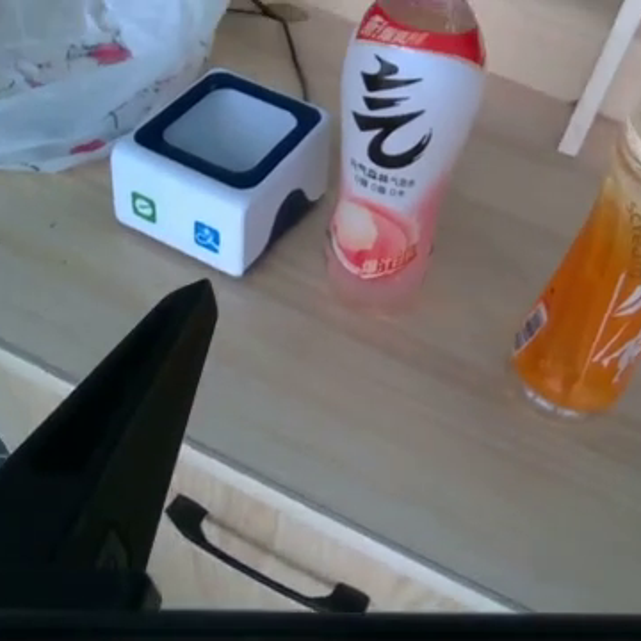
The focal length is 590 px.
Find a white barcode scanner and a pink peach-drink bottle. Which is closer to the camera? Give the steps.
White barcode scanner: pixel (219, 170), depth ≈ 34.4 cm
Pink peach-drink bottle: pixel (396, 145), depth ≈ 26.9 cm
Compare the depths: 26.9 < 34.4
Answer: pink peach-drink bottle
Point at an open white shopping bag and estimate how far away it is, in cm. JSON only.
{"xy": [13, 64], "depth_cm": 48.4}
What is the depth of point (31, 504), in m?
0.068
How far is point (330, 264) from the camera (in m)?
0.343
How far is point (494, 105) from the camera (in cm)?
56.4
